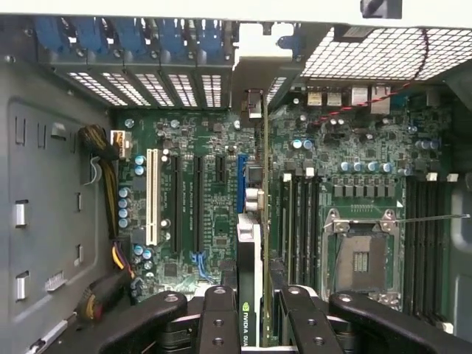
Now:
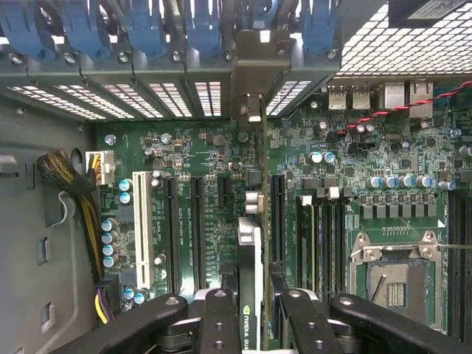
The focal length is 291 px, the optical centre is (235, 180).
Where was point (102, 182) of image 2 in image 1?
[123, 155]
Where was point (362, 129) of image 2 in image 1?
[335, 122]
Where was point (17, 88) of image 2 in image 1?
[73, 73]
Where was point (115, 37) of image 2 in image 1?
[149, 40]
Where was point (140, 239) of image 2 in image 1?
[150, 204]
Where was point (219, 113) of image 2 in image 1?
[219, 105]
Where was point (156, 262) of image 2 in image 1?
[162, 224]
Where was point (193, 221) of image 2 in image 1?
[194, 192]
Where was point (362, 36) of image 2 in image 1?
[324, 47]
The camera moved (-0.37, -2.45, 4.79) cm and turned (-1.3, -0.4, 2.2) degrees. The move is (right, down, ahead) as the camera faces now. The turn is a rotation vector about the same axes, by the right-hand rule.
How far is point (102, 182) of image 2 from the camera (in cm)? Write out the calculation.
Match in image 1: (123, 155)
Lens distortion: small
With the camera's turn undone = (123, 155) rotated by (1.3, 0.4, -2.2) degrees = (124, 153)
Shift in y = 153 - 182 = -29 px
Pixels from centre = 153 - 180 = -27 px
Depth = (focal length * move down - pixels from centre * move ahead) / shift = (291 * (-2.45) - (-27) * 4.79) / (-29) = (-712.95 - (-129.33)) / (-29) = -583.62 / (-29) = 20.1 cm
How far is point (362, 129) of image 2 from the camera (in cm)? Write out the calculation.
Match in image 1: (335, 122)
Lens distortion: small
With the camera's turn undone = (335, 122) rotated by (1.3, 0.4, -2.2) degrees = (335, 111)
Shift in x = 335 - 362 = -27 px
Pixels from centre = 335 - 235 = 100 px
Depth = (focal length * move right - pixels from centre * move ahead) / shift = (291 * (-0.37) - 100 * 4.79) / (-27) = (-107.67 - 479) / (-27) = -586.67 / (-27) = 21.7 cm
